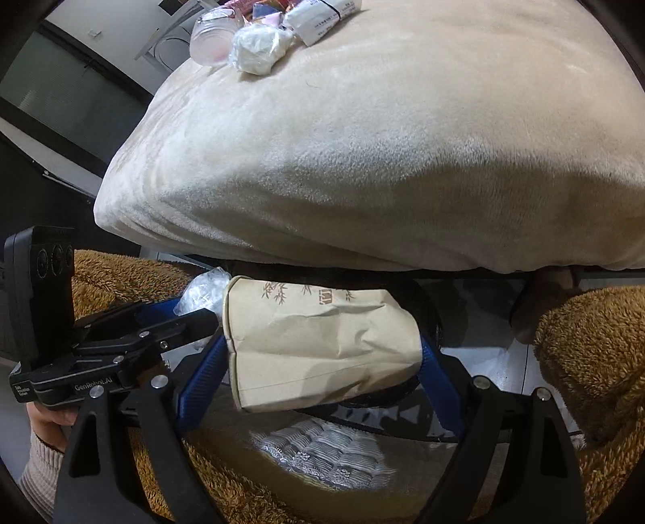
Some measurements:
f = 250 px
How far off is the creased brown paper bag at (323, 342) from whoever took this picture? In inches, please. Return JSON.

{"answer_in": 3.9}

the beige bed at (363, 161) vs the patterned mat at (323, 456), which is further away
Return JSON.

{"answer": "patterned mat"}

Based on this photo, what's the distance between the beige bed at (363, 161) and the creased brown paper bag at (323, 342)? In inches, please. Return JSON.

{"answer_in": 3.5}

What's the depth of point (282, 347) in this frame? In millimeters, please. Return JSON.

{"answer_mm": 99}

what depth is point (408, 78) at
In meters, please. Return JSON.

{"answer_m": 0.095}

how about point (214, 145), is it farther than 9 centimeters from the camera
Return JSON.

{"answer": true}

